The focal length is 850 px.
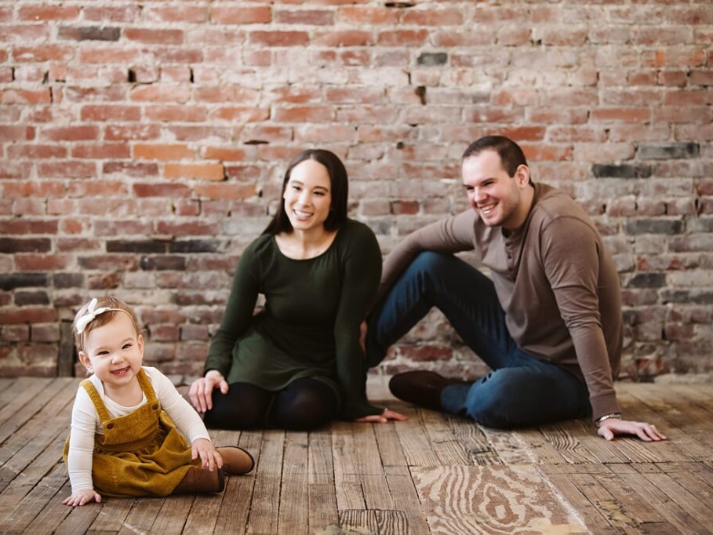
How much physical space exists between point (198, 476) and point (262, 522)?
0.84 feet

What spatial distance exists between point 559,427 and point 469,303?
55cm

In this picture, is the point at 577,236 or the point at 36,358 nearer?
the point at 577,236

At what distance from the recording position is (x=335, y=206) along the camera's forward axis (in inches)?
115

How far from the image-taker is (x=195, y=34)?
135 inches

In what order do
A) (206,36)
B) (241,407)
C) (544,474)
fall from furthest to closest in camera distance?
(206,36), (241,407), (544,474)

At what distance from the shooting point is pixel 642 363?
361 centimetres

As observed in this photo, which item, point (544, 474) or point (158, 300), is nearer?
point (544, 474)

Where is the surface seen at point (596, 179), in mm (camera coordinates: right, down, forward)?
(995, -366, 3540)

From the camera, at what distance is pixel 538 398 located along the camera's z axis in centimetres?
280

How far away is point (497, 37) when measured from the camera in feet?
11.4

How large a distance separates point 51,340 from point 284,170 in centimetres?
121

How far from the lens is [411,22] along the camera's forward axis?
3.46 m

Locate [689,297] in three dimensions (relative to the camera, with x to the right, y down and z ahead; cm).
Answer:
(140, 13, 360)

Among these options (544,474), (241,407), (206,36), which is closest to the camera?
(544,474)

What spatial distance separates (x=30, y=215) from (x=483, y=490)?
7.36 ft

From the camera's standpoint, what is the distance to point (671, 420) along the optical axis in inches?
116

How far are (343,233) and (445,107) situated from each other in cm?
87

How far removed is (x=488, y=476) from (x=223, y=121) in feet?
6.12

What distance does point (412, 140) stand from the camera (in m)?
3.50

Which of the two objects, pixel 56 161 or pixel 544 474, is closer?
pixel 544 474

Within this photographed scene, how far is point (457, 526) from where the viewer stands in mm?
1962

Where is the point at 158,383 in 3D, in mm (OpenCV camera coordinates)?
(-521, 304, 2225)
